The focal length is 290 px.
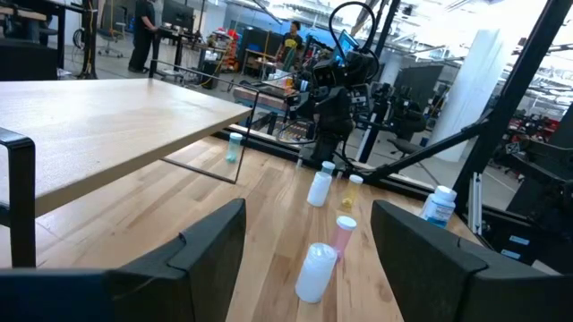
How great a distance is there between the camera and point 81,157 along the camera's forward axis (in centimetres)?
19.0

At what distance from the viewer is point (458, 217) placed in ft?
2.329

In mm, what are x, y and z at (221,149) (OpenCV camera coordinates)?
(-161, -33, 702)

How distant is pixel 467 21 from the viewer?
139.98 inches

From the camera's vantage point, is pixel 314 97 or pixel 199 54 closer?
pixel 314 97

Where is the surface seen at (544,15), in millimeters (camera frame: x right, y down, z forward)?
(531, -306, 595)

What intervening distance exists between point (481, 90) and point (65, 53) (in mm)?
5375

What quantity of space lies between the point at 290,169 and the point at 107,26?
15.766 ft

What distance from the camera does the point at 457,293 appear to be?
0.062 metres

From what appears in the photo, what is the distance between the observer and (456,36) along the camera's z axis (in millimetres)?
3628

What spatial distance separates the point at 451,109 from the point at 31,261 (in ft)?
14.124

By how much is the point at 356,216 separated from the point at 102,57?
4851mm

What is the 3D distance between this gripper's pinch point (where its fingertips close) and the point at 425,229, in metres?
0.041

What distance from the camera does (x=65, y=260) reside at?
287 millimetres

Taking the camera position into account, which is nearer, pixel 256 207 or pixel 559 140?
pixel 256 207

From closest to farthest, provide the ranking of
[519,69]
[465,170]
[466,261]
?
[466,261]
[519,69]
[465,170]

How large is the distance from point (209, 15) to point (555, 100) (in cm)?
457.2

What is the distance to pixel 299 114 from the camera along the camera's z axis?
656 millimetres

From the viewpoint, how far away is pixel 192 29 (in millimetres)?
3971

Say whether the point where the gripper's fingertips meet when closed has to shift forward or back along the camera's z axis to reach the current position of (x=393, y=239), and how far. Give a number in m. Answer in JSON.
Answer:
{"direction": "back", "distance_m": 0.021}

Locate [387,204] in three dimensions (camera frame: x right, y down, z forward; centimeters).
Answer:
(3.4, 1.4, 10.0)

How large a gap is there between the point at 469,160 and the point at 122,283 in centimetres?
81.3

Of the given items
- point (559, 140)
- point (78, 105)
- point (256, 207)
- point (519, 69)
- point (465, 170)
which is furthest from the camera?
point (559, 140)

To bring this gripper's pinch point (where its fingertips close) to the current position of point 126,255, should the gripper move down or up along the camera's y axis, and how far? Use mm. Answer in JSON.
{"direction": "down", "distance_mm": 82}

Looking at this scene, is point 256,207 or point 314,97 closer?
point 256,207

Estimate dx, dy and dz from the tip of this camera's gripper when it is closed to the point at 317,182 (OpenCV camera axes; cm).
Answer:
(4.4, 1.7, 43.7)

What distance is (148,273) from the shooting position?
5.6 centimetres
